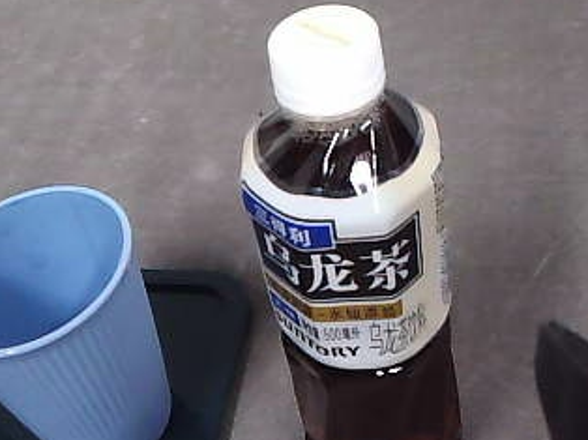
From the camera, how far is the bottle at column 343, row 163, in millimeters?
It's roughly 225 mm from the lens.
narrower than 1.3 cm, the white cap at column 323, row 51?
no
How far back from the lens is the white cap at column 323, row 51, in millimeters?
The white cap at column 323, row 51 sits about 217 mm away.
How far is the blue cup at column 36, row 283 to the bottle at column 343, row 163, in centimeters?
They're about 19.0 cm apart.
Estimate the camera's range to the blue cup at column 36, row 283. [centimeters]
It's about 36.5 cm away.
